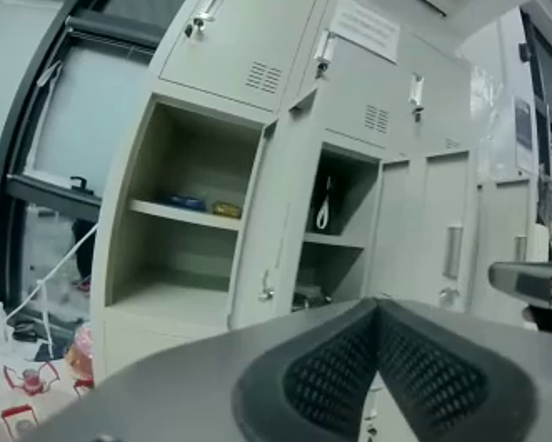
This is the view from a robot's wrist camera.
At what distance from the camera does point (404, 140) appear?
580 millimetres

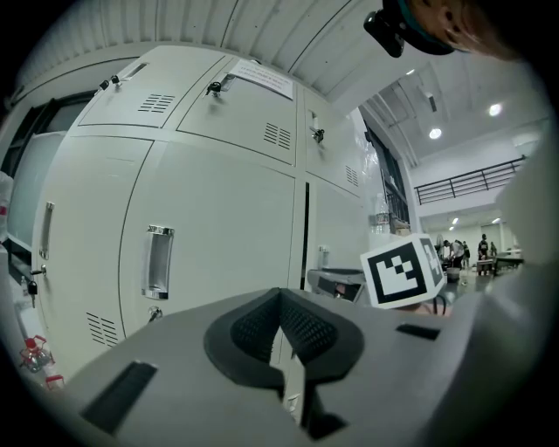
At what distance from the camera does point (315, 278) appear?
212 millimetres

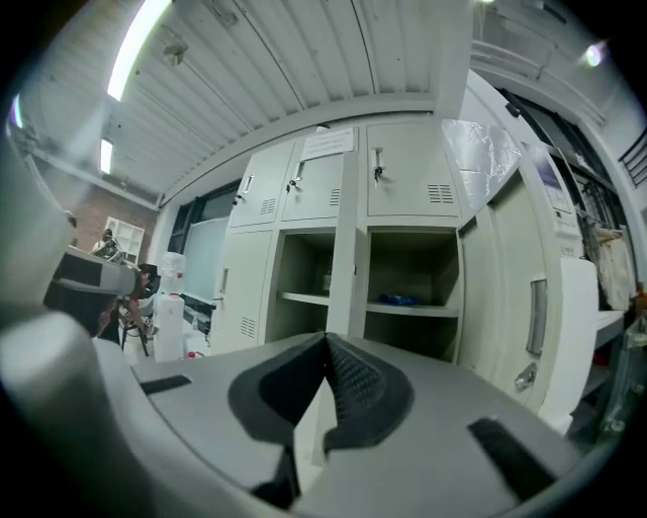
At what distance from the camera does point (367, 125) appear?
484 millimetres

